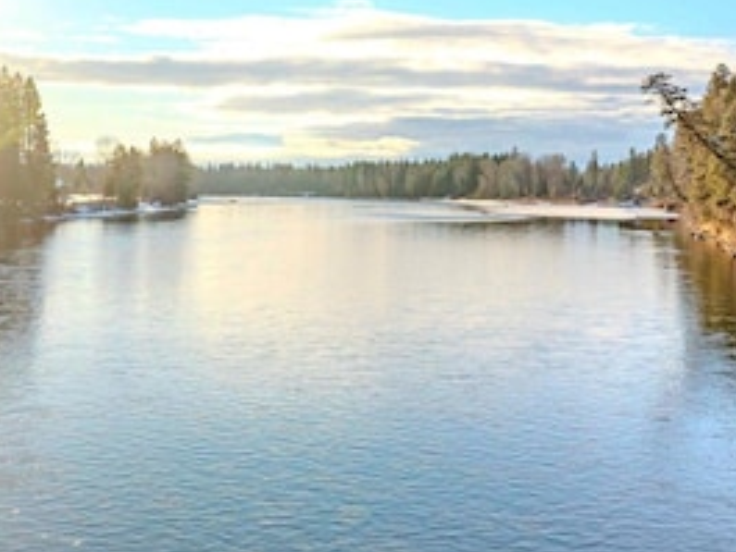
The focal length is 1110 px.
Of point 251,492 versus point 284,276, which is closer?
point 251,492

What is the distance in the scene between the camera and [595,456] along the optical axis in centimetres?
2823

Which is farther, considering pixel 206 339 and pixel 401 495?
pixel 206 339

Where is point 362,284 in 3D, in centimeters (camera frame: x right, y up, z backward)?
(-25, -43, -7186)

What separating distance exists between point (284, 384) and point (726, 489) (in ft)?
54.1

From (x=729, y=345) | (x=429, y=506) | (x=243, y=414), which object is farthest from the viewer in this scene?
(x=729, y=345)

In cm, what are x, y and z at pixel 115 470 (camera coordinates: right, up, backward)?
(-575, -439, -2695)

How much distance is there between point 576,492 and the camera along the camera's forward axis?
25.1 metres

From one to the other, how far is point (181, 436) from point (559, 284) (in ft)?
151

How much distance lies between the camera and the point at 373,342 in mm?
46748

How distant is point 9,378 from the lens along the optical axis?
38326 mm

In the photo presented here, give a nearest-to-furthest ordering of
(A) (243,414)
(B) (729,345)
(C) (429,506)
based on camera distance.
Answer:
(C) (429,506) < (A) (243,414) < (B) (729,345)

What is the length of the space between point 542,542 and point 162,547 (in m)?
7.13

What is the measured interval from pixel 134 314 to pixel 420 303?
15.4 metres

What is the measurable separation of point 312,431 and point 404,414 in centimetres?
331

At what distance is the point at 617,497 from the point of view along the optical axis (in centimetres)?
2472

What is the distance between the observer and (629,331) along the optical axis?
166 ft

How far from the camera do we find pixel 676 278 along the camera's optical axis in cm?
7495

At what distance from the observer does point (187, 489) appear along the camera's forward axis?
25438mm

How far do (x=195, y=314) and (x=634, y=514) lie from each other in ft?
115

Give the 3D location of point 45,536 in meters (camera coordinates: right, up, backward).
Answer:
(-6.02, -4.85, -22.37)

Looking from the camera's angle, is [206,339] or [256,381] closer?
[256,381]

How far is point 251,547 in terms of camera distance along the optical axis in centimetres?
2163
